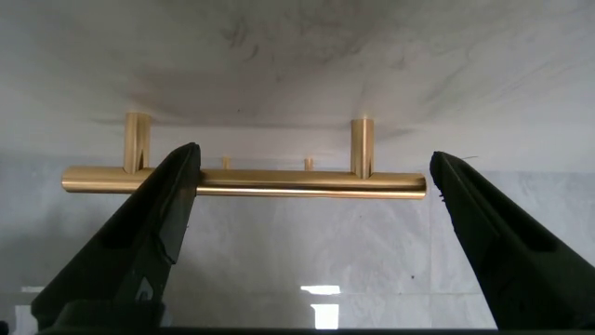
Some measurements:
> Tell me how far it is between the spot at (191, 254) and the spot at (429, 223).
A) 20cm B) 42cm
B
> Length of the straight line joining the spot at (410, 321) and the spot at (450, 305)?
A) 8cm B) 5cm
A
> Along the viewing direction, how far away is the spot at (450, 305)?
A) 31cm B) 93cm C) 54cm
C
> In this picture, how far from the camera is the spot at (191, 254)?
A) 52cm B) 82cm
A
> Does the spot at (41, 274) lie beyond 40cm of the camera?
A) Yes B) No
A
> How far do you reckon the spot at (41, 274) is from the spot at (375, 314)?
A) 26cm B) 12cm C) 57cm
C
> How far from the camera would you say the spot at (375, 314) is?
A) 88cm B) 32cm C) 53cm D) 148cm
C
